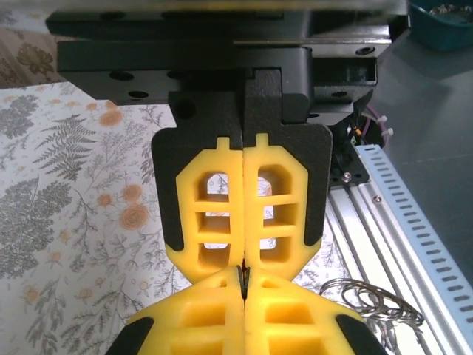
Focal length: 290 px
(1) Report the distance the metal strip at (440, 288) lies ahead of the fingertips along the gripper's heading.
A) 37 cm
B) 8 cm
C) 4 cm
D) 17 cm
Solution: D
(2) is the metal strip at (440, 288) on the gripper's right side
A) No
B) Yes
Solution: B
(3) Gripper frame: the metal strip at (440, 288)'s up/down offset from the tool axis?
A) 18 cm down
B) 18 cm up
Solution: A
